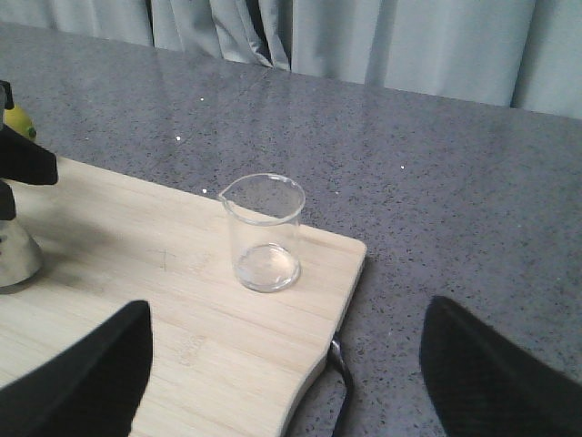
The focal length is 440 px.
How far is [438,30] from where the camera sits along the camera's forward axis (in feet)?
1.806

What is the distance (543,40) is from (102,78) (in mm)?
549

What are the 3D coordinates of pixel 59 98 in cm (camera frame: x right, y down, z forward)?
(-28.3, -13.3, 54.1)

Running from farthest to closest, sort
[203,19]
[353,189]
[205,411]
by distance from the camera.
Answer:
1. [203,19]
2. [353,189]
3. [205,411]

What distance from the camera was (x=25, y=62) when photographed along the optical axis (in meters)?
0.632

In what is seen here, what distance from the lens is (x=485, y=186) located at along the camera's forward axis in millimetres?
420

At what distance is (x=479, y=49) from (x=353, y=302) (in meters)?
0.388

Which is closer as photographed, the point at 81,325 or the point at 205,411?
the point at 205,411

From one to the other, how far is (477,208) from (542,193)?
72 mm

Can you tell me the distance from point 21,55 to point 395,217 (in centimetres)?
59.8

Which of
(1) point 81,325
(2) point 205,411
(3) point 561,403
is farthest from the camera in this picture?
(1) point 81,325

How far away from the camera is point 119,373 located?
85 millimetres

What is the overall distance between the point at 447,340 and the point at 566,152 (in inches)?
18.36

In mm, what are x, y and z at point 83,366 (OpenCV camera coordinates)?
(-38, 28, 81)

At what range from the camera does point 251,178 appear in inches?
11.05

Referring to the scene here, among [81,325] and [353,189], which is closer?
[81,325]

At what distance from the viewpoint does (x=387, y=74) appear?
24.18 inches

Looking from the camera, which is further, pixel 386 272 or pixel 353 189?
pixel 353 189

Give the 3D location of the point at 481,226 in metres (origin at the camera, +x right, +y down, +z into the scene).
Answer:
(0.156, 0.014, 0.373)

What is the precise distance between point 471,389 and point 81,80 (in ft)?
2.055

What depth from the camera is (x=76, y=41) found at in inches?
27.86

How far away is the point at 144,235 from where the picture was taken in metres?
0.325

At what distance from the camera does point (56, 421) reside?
0.065 m
